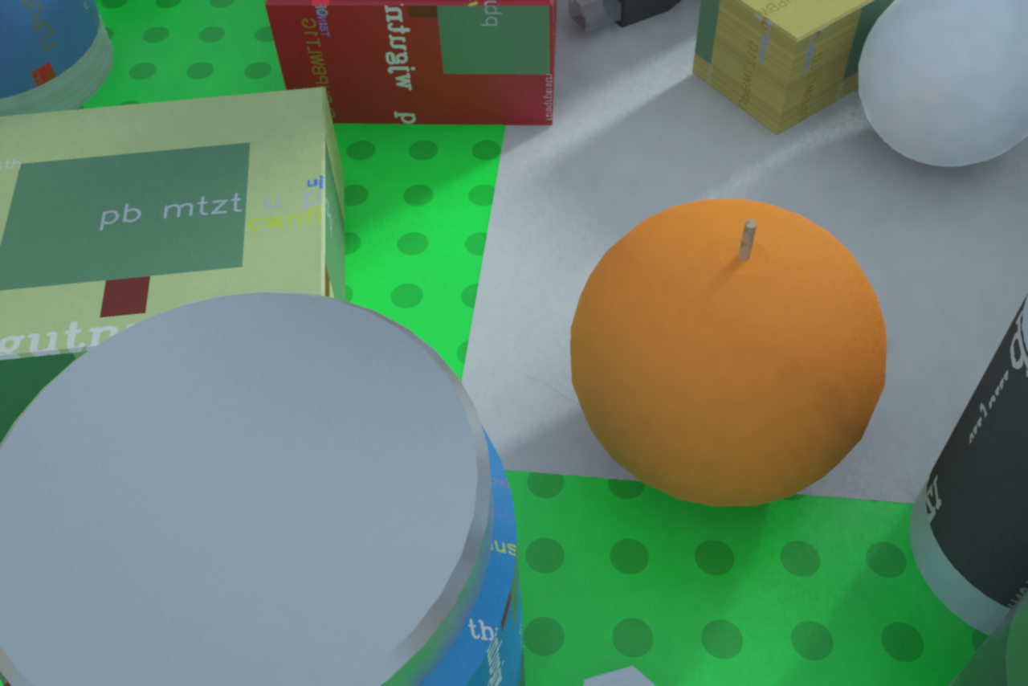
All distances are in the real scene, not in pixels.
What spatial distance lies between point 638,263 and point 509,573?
0.086m

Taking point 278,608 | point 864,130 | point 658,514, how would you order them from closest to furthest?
point 278,608 → point 658,514 → point 864,130

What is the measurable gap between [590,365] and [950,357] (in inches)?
4.60

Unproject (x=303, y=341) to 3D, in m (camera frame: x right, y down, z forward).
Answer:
(-0.036, 0.000, 0.186)

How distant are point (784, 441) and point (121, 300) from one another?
16.4 cm

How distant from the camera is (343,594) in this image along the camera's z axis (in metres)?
0.157

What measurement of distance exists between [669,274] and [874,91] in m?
0.130

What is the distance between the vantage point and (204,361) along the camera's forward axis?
184 millimetres

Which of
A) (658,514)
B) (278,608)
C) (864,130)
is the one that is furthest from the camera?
(864,130)

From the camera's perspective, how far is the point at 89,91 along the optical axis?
14.71 inches

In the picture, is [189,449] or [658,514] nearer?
[189,449]

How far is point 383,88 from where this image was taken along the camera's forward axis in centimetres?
34.9

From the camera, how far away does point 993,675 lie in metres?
0.193

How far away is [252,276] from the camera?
0.273 meters

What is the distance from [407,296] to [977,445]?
0.162 meters

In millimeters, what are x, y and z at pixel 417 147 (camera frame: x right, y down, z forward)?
(-32, -64, 355)

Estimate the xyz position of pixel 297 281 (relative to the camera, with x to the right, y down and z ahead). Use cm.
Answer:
(-5.5, -1.5, 27.2)

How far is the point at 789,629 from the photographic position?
0.252 metres

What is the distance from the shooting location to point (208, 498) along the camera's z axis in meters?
0.167

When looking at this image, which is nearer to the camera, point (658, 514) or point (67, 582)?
point (67, 582)

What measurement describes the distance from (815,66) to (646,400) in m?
0.161

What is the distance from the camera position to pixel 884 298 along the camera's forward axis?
1.019 ft
